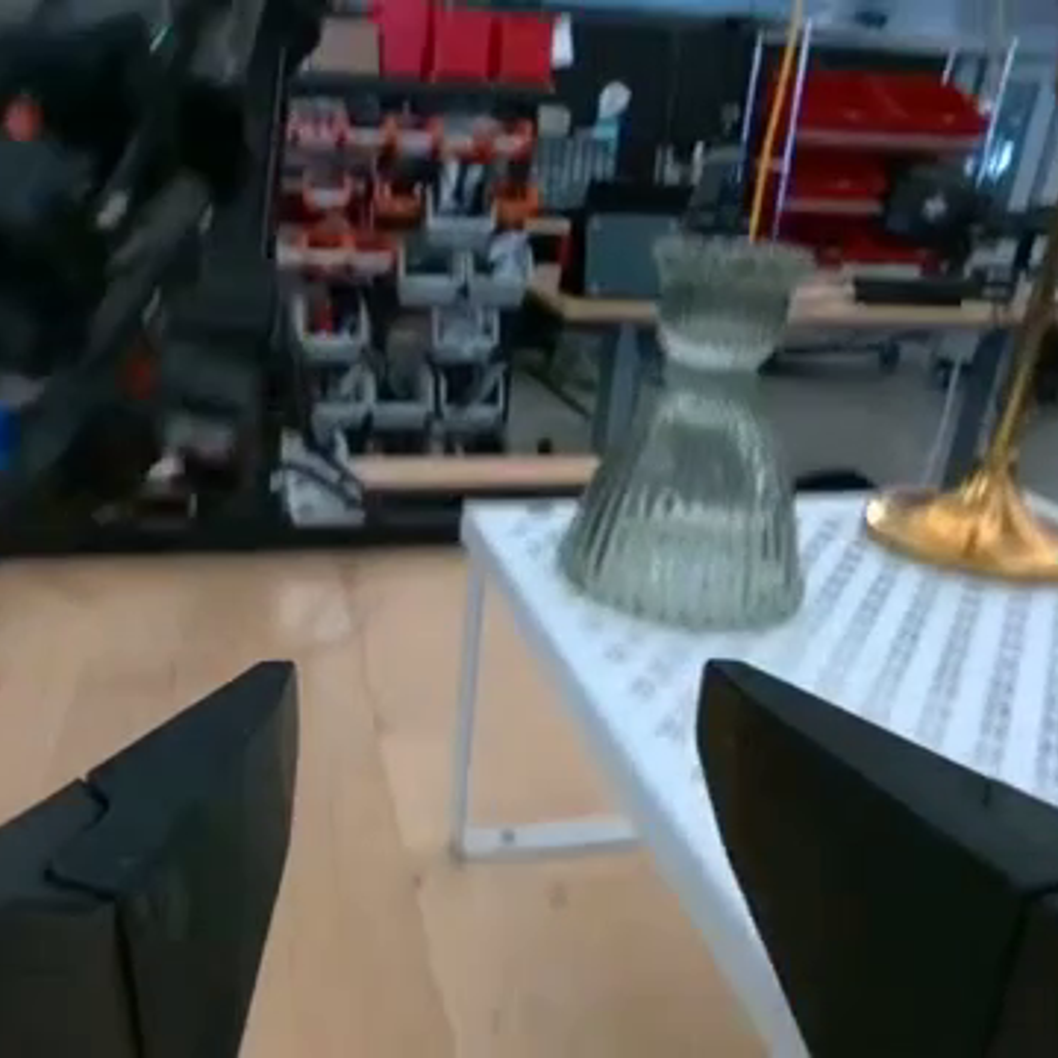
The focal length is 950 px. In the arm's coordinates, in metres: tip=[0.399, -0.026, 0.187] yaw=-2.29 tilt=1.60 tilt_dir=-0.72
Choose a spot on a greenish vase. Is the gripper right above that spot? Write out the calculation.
Greenish vase: pixel (706, 442)
Where the gripper would land: below the picture
Error right in the picture ~ 0.075 m
Error up in the picture ~ 0.163 m
Picture right, in the arm's axes = (cos(yaw), sin(yaw)) = (cos(-2.29), sin(-2.29)) = (-0.659, -0.752)
Picture up, in the arm's axes = (-sin(yaw), cos(yaw)) = (0.752, -0.659)
Move = error right * picture right + error up * picture up = 0.075 * (-0.659, -0.752) + 0.163 * (0.752, -0.659) = (0.073, -0.164) m
New position = tip + move = (0.399, -0.026) + (0.073, -0.164) = (0.472, -0.190) m
Length of the move = sqrt(0.073**2 + (-0.164)**2) = 0.180 m
Lined up (within 0.02 m)? 0.180 >= 0.02, so no
